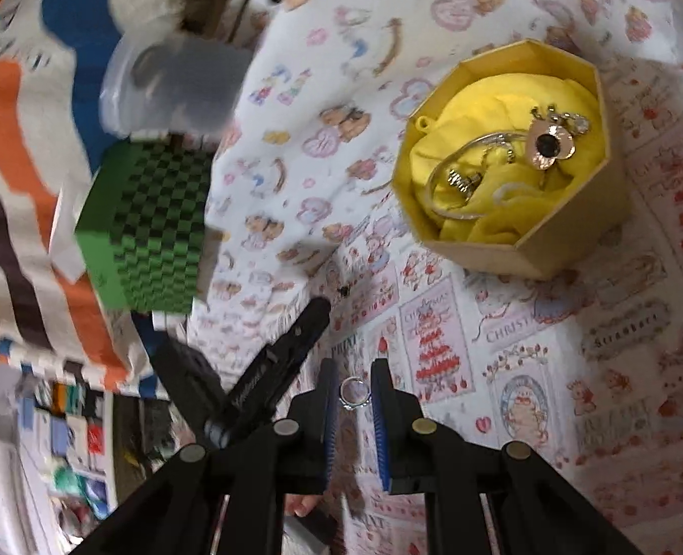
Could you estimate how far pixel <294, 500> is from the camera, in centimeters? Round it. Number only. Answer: 19
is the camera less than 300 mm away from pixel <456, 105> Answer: Yes
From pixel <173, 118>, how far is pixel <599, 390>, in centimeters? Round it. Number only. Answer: 30
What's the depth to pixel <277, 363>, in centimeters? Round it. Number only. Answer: 21
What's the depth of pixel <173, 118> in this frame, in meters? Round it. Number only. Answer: 0.18
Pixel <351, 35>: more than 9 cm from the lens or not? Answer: Yes
